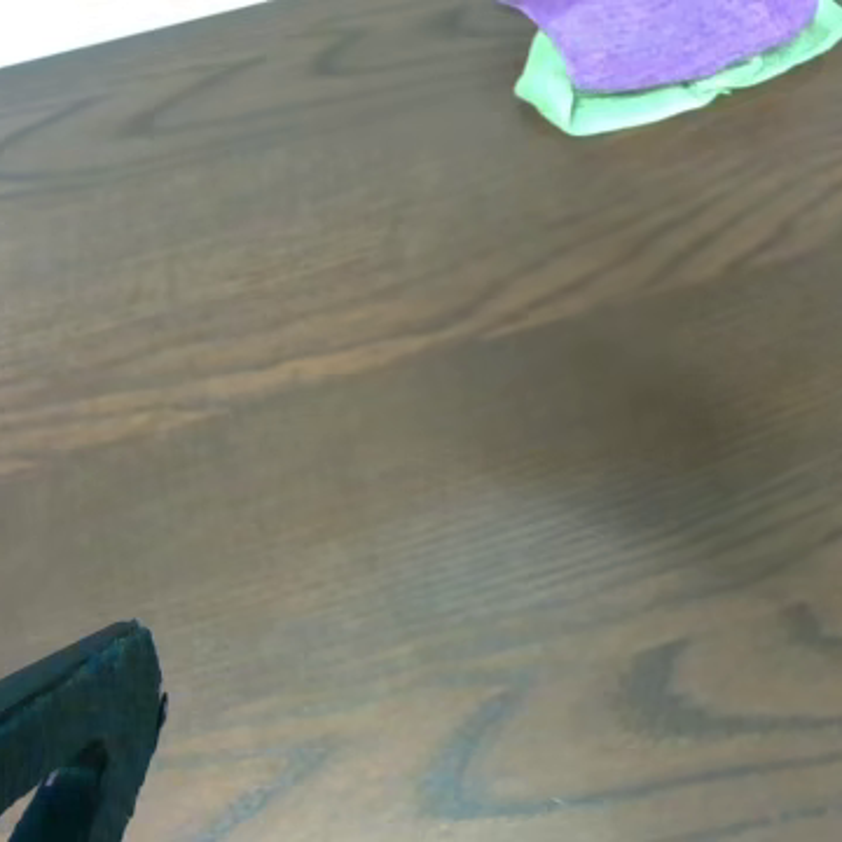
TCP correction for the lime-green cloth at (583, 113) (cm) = right by 4, up by 5
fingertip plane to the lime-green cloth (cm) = 44
